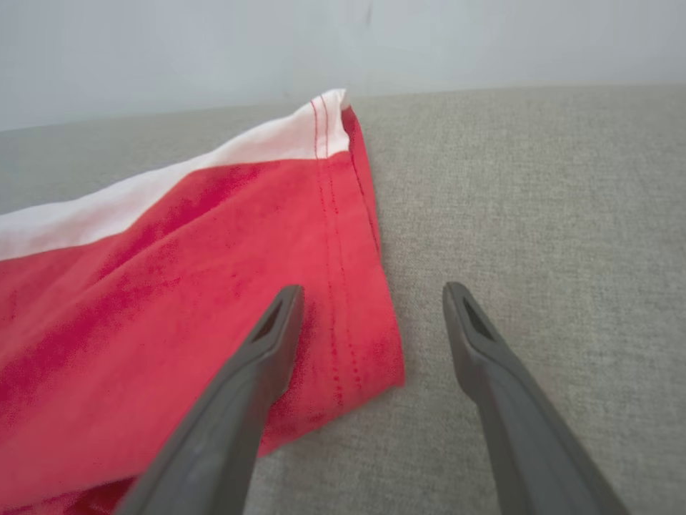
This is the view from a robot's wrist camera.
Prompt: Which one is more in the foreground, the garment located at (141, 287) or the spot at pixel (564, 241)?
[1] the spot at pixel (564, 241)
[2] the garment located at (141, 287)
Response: 1

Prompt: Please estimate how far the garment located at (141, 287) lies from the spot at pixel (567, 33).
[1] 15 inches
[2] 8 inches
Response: 1

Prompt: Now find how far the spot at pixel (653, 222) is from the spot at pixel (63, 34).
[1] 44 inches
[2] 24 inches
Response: 2

